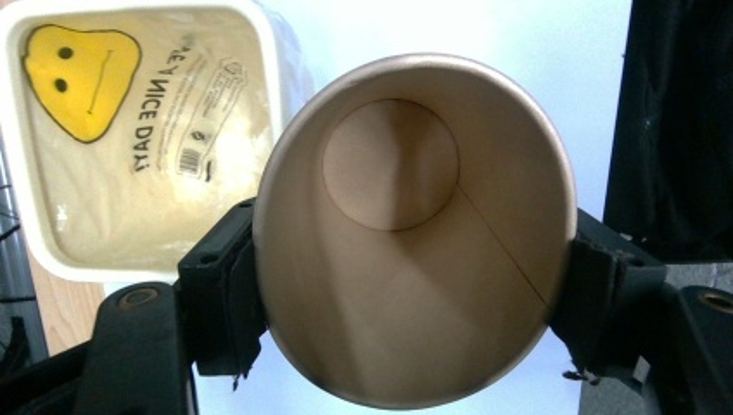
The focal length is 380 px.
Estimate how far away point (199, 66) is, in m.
0.290
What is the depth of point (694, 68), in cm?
30.0
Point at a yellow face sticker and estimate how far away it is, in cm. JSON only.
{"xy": [80, 64], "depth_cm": 24.3}
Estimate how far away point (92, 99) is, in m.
0.259
